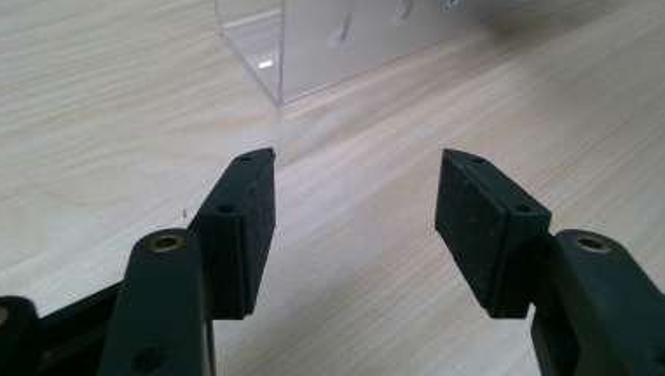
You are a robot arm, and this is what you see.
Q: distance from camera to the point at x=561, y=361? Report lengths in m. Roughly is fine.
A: 0.07
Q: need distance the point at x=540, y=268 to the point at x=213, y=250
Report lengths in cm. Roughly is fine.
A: 7
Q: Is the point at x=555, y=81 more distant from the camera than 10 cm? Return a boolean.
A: True
